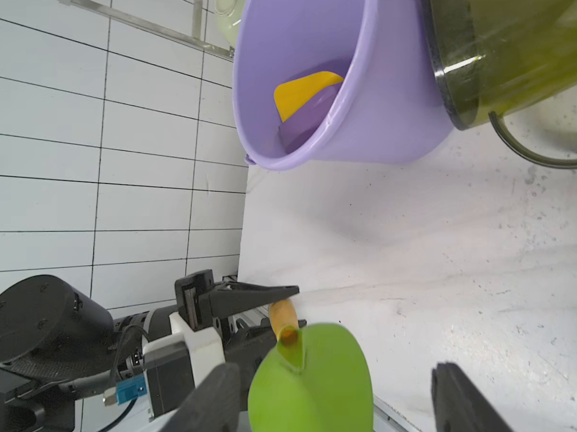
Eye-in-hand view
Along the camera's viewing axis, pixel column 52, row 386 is 27.4 centimeters out.
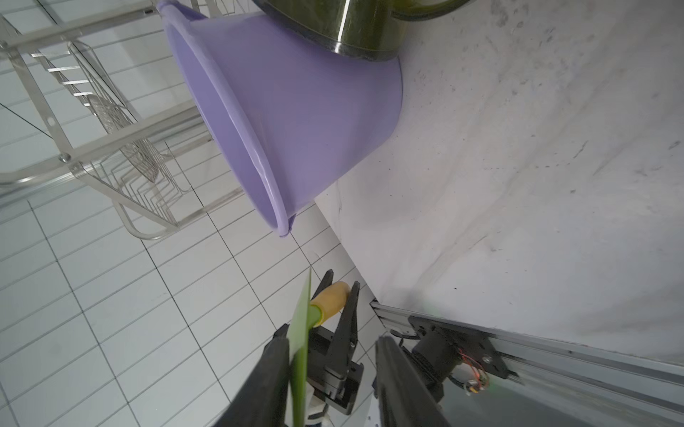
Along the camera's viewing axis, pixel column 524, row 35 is 15.9 centimeters out.
